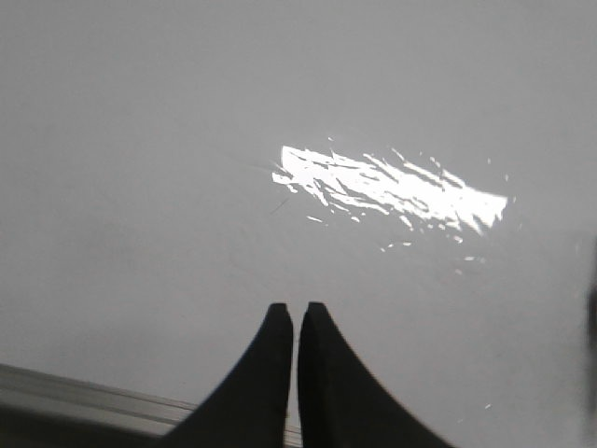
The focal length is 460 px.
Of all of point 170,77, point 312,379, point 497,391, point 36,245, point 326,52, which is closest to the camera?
point 312,379

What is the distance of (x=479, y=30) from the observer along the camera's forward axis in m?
0.378

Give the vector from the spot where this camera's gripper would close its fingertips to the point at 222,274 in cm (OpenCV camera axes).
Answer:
(-4.3, 0.6, 14.3)

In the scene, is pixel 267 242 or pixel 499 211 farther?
pixel 499 211

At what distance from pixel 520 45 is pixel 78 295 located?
1.223ft

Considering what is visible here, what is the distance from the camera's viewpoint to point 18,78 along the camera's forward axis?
0.279 m

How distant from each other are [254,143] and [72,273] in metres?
0.129

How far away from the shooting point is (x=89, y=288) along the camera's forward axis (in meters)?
0.241

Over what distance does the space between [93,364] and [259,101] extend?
0.185 m

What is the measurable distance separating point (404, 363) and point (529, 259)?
0.116 meters

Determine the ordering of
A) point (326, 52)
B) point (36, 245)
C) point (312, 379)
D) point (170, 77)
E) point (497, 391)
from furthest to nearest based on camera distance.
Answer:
1. point (326, 52)
2. point (170, 77)
3. point (497, 391)
4. point (36, 245)
5. point (312, 379)

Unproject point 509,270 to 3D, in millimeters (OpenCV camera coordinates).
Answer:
(137, 42, 302)

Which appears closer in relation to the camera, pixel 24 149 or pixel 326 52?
pixel 24 149

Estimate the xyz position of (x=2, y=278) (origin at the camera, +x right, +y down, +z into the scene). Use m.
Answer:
(-0.149, 0.037, 0.234)

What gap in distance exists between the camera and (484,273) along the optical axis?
0.296 meters

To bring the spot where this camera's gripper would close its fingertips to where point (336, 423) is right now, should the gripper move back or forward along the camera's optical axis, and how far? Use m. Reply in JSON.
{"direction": "back", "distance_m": 0.050}

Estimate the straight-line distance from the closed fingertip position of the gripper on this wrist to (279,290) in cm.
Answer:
14.8

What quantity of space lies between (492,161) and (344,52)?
13.3cm

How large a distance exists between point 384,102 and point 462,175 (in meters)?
0.075

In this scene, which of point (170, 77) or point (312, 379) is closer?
point (312, 379)

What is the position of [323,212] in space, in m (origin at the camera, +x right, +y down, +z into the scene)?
(0.015, 0.004, 0.287)

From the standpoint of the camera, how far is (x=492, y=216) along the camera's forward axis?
12.42 inches

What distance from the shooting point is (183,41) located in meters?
0.315

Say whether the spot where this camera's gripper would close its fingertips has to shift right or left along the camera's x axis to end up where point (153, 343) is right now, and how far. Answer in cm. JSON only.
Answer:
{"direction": "left", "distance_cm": 7.4}

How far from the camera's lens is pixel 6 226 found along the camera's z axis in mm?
245

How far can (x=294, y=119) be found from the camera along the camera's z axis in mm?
310

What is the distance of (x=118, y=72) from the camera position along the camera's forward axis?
29.5 centimetres
